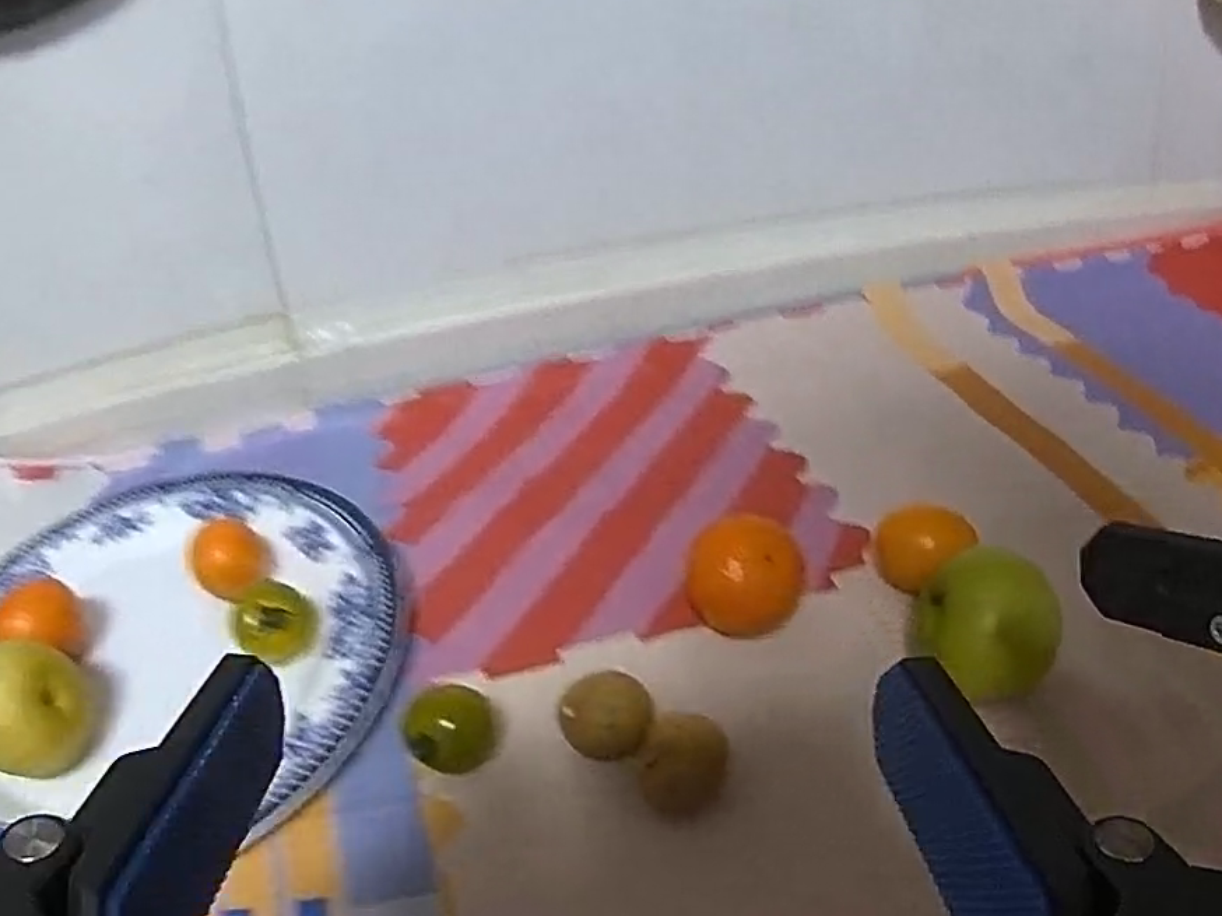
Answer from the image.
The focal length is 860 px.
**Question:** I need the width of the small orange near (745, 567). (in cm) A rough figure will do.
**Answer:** 4 cm.

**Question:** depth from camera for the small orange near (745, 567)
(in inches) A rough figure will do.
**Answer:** 11 in.

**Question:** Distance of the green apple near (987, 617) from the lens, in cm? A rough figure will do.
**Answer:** 23 cm.

